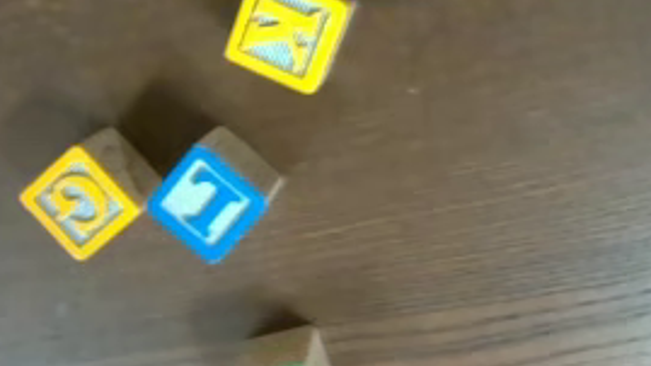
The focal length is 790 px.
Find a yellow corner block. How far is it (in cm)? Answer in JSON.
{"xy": [294, 13], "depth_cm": 23.7}
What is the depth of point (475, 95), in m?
0.272
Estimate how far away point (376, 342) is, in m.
0.305
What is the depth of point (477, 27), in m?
0.265
